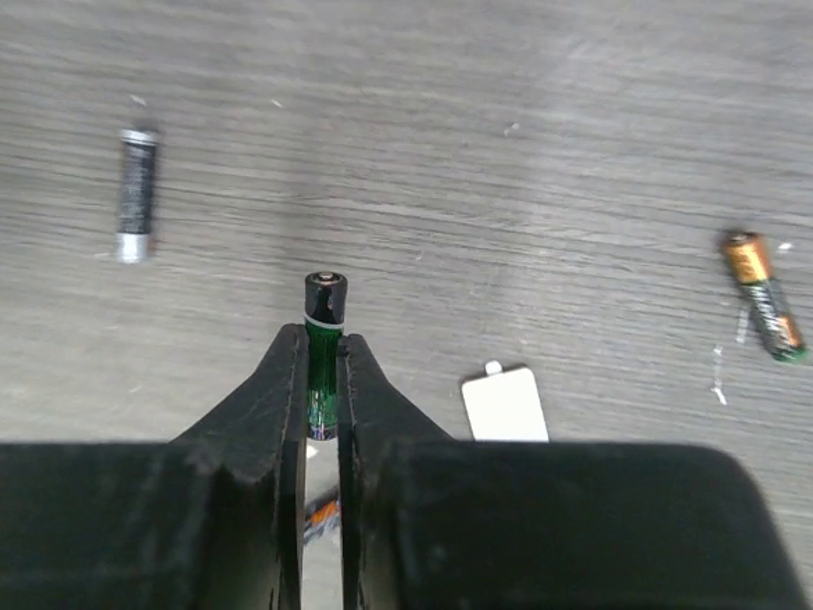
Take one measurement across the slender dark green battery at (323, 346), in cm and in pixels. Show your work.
True size ≈ 4.0 cm
Opposite edges: (318, 440), (327, 272)
Apparent size = √((327 - 318)² + (440 - 272)²) = 168 px
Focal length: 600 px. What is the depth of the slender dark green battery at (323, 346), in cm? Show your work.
Depth = focal length × true size / apparent size = 600 × 4.0 / 168 = 14.3 cm
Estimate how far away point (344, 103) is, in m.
0.186
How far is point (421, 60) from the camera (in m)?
0.182
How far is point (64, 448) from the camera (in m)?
0.035
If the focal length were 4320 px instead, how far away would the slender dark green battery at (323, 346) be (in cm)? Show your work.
Depth = focal length × true size / apparent size = 4320 × 4.0 / 168 = 102.9 cm
